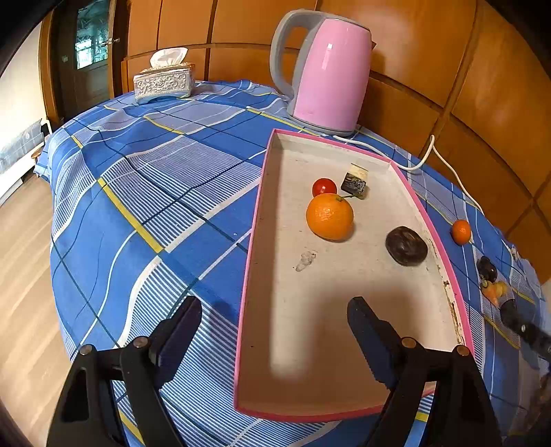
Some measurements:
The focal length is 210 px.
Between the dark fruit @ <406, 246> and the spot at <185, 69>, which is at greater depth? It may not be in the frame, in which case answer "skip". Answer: spot at <185, 69>
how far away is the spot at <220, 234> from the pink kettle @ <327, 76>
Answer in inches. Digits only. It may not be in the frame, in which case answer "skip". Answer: 12.5
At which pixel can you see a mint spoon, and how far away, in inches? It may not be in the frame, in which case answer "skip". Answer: skip
